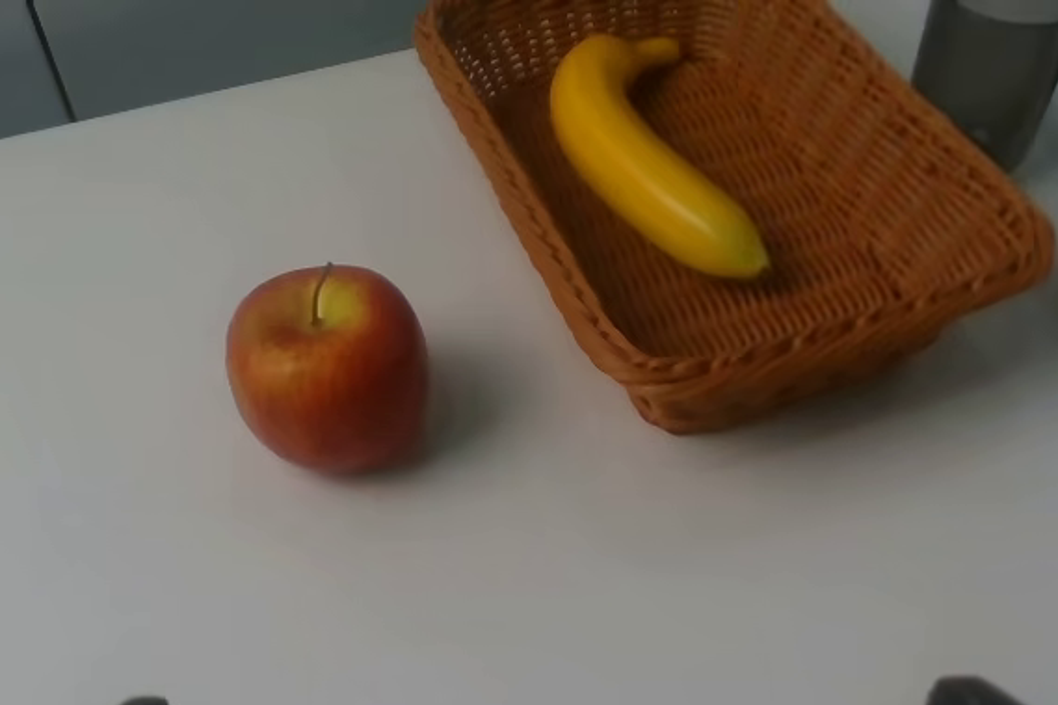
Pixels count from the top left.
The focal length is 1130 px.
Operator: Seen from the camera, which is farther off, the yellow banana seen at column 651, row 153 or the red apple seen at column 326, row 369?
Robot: the yellow banana
